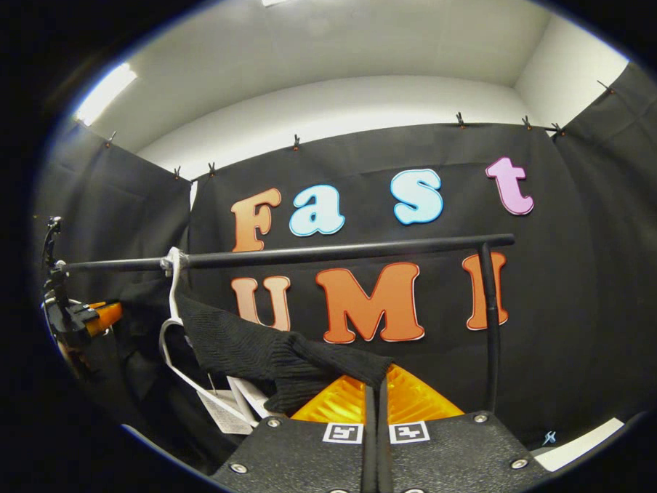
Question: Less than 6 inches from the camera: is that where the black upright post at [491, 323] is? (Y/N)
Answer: N

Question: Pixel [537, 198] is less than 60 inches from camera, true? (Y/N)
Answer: Y

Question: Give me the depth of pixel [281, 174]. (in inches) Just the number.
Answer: 45.5

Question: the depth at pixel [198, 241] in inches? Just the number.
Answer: 47.2

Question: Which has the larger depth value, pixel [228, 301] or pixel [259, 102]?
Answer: pixel [259, 102]

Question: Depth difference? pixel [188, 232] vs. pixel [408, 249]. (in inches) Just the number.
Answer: 37.5

